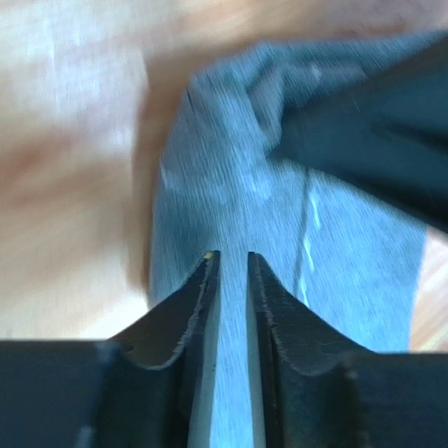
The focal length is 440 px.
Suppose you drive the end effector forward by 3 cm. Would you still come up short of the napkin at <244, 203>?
No
